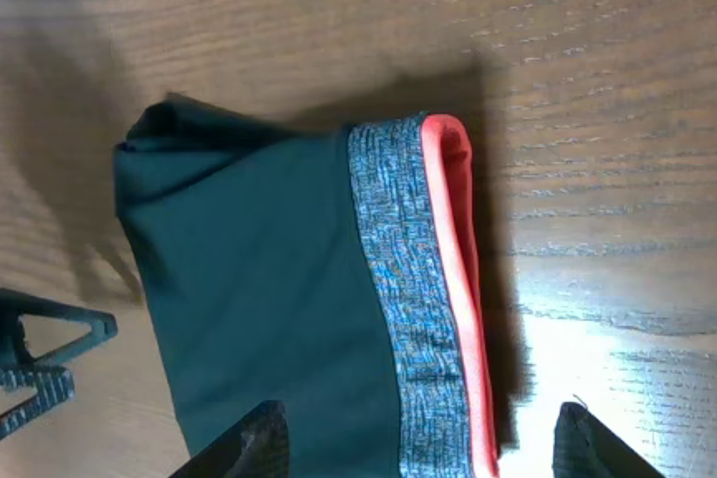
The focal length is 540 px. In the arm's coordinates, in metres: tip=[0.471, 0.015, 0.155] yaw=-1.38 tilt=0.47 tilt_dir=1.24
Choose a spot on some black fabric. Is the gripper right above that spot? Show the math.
Black fabric: pixel (234, 186)
Going straight down, the gripper lands at: (570, 258)
Offset right in the picture ~ -0.164 m
Offset up in the picture ~ 0.029 m
Picture right, in the arm's axes = (cos(yaw), sin(yaw)) = (cos(-1.38), sin(-1.38)) = (0.190, -0.982)
Picture up, in the arm's axes = (-sin(yaw), cos(yaw)) = (0.982, 0.190)
Move = offset right * picture right + offset up * picture up = -0.164 * (0.190, -0.982) + 0.029 * (0.982, 0.190) = (-0.003, 0.167) m
Target = tip + move = (0.471, 0.015) + (-0.003, 0.167) = (0.468, 0.182) m
Length of the move = sqrt((-0.003)**2 + 0.167**2) = 0.167 m
Lined up (within 0.02 m)? 0.167 >= 0.02, so no
